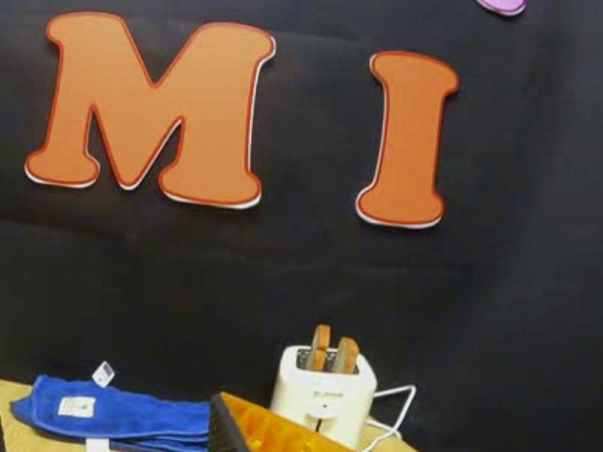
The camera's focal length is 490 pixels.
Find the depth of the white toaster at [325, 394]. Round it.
49 centimeters
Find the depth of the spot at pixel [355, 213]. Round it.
68 centimeters
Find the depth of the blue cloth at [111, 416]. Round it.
56 centimeters
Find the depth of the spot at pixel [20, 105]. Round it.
58 centimeters
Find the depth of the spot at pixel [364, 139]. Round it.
68 centimeters
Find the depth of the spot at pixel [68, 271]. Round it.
61 centimeters
